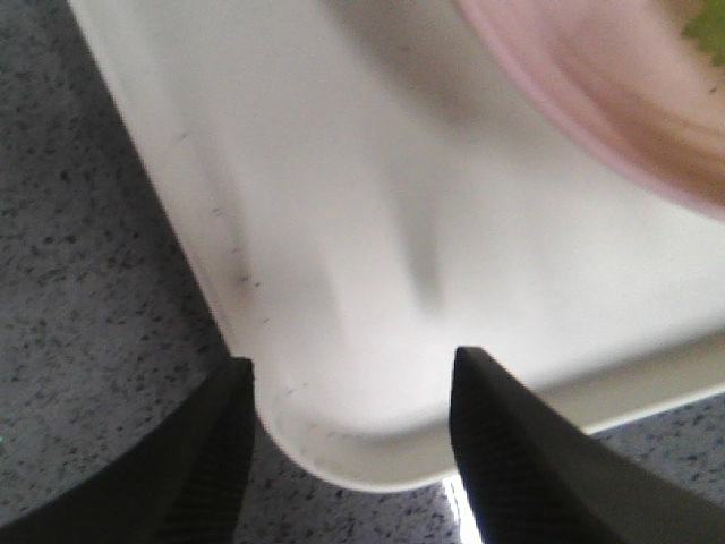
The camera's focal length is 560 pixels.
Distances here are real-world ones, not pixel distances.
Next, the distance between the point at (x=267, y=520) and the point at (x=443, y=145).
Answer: 12.9 cm.
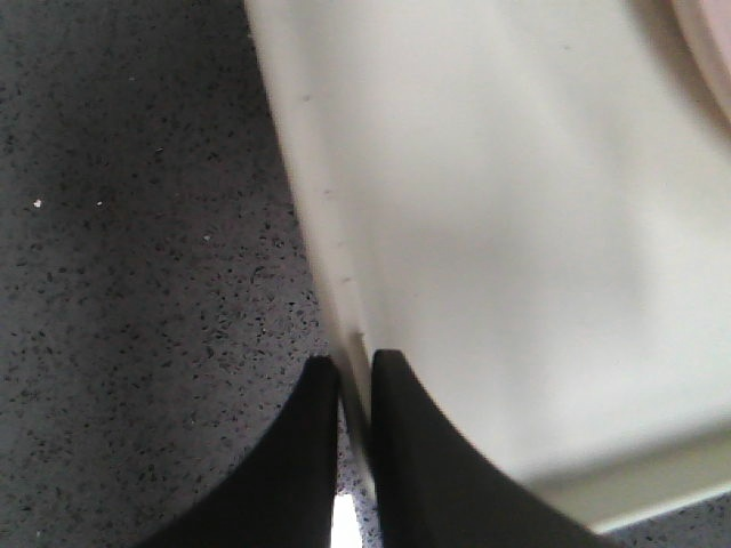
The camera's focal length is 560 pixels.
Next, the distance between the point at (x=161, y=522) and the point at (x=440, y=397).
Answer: 13.2 cm.
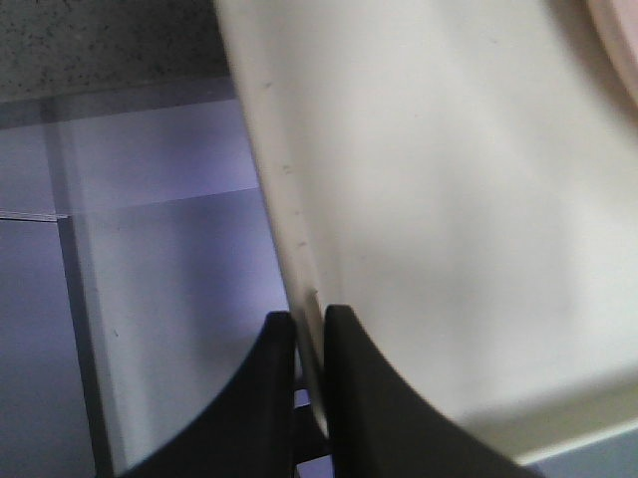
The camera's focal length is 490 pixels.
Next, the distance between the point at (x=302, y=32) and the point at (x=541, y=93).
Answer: 7.1 cm.
